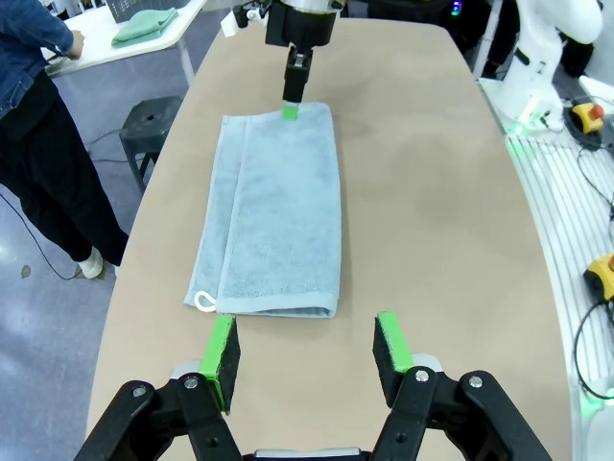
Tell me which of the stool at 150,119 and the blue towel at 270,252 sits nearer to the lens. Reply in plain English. Between the stool at 150,119 and the blue towel at 270,252, the lens is nearest to the blue towel.
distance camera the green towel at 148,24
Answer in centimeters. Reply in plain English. From the lens, the green towel at 148,24 is about 79.2 centimetres away.
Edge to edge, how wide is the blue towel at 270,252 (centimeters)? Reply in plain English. In reality, the blue towel at 270,252 is 18.5 centimetres wide.
